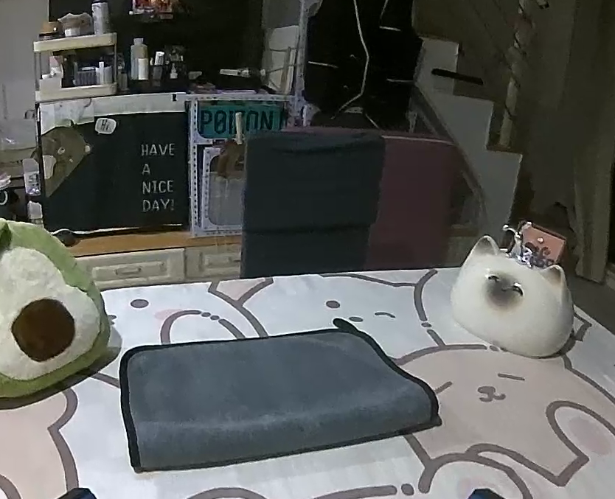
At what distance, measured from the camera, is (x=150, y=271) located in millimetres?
2259

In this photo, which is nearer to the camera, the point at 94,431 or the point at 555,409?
the point at 94,431

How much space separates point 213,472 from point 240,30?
231.9 centimetres

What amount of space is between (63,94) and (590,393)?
2051 mm

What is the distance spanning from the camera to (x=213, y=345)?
2.019ft

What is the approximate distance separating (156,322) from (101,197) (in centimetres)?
167.3

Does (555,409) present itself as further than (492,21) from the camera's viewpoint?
No

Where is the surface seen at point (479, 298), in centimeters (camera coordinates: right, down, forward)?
(22.4, 5.7, 69.3)

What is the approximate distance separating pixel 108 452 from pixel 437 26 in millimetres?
2298

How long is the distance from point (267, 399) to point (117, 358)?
189mm

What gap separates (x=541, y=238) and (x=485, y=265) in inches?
3.68

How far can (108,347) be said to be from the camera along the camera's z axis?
60.8 centimetres

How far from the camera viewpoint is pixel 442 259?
8.463ft

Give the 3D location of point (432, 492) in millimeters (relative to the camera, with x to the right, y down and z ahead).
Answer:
(112, 208, 439)

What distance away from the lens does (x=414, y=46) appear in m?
2.17

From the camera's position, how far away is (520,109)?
2.70 meters

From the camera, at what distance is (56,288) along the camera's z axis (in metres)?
0.53

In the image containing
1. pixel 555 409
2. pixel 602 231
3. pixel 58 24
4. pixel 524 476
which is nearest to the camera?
pixel 524 476

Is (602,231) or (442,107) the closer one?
(442,107)

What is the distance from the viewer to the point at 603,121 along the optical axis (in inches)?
110.02

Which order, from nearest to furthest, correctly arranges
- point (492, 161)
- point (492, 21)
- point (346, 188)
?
point (346, 188), point (492, 21), point (492, 161)

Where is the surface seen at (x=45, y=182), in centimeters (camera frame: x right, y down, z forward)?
(-105.9, -31.5, 208.1)

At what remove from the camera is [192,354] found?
0.59 m
